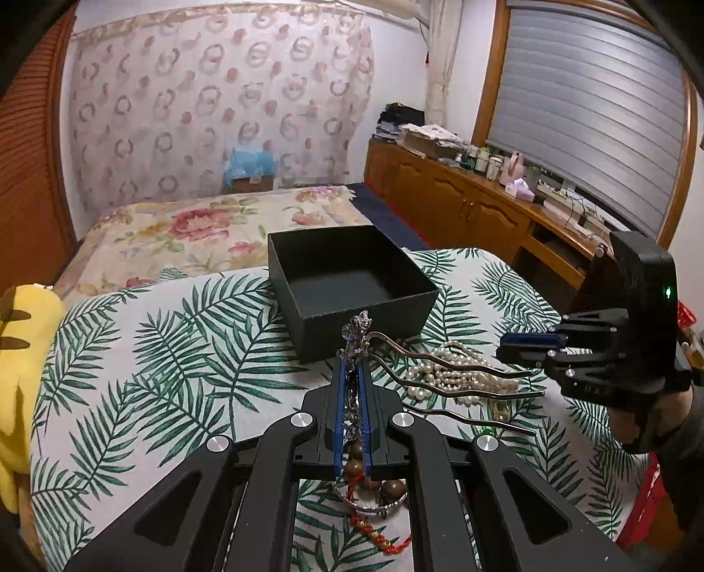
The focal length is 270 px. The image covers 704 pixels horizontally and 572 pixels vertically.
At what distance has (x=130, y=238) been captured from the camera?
775 mm

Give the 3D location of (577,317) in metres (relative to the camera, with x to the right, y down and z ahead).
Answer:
(0.211, 0.016, 0.189)

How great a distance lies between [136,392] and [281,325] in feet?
0.50

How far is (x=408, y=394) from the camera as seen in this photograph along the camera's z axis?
21.4 cm

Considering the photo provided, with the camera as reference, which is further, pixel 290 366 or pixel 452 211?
pixel 452 211

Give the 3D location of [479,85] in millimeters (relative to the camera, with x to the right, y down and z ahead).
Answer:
(938, -1578, 1350)

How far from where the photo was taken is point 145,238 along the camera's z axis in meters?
0.81

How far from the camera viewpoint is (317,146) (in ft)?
6.04

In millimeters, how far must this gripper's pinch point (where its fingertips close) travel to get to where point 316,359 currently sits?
99

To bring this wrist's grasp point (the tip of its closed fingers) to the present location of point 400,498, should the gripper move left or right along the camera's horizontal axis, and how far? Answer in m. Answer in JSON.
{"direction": "right", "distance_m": 0.030}

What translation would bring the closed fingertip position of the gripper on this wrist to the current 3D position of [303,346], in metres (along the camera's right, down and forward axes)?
(-0.037, 0.001, 0.073)

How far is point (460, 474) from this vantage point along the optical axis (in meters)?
0.07

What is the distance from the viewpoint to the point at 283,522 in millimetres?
45

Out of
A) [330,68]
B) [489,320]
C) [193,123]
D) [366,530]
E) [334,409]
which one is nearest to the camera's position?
[334,409]

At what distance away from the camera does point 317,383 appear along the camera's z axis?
0.21m

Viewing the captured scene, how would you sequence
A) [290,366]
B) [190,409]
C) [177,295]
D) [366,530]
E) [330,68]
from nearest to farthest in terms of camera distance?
1. [366,530]
2. [190,409]
3. [290,366]
4. [177,295]
5. [330,68]

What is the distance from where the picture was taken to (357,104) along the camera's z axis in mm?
1727

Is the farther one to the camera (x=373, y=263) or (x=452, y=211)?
(x=452, y=211)

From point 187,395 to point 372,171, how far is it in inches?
88.88

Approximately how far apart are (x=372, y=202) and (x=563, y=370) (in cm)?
128.7

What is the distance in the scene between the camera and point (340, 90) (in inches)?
62.68

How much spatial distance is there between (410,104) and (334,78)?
0.71 m

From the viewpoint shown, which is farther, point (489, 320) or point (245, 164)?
point (245, 164)

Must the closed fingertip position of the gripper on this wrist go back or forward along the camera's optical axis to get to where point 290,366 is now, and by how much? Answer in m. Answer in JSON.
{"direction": "forward", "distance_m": 0.088}

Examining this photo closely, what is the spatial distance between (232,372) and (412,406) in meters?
0.15

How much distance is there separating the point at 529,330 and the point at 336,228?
11.00 inches

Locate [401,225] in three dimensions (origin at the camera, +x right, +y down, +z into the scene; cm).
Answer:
(21.7, -32.5, 114.7)
